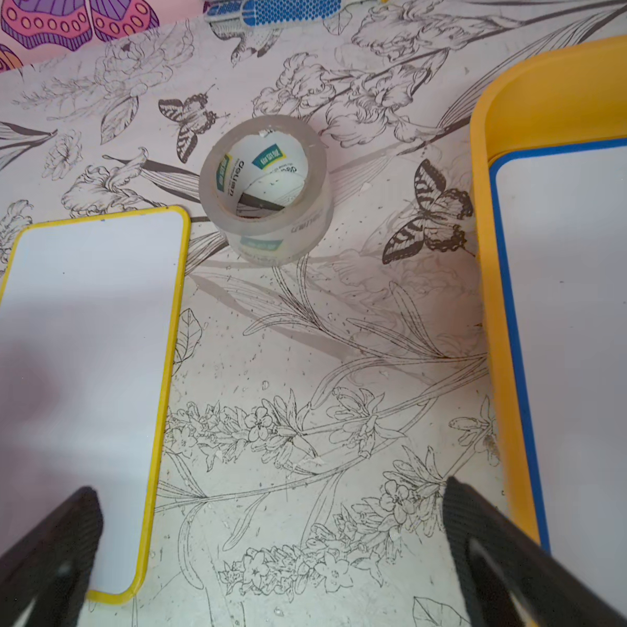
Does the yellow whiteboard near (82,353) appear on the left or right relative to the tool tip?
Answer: I'd say left.
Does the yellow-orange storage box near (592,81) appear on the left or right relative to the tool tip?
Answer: I'd say right.
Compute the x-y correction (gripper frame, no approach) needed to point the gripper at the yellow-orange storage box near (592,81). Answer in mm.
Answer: Go 195 mm right and 107 mm up.
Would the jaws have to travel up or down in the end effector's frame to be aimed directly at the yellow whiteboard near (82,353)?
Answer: It's down.
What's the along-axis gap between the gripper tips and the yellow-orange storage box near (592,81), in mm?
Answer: 189 mm from the fingertips.
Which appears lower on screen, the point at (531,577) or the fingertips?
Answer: The point at (531,577) is lower in the image.
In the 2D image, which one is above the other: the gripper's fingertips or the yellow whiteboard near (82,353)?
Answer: The yellow whiteboard near (82,353) appears above the gripper's fingertips in the 2D image.
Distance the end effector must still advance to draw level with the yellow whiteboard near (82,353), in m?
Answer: The yellow whiteboard near (82,353) is 0.21 m ahead.
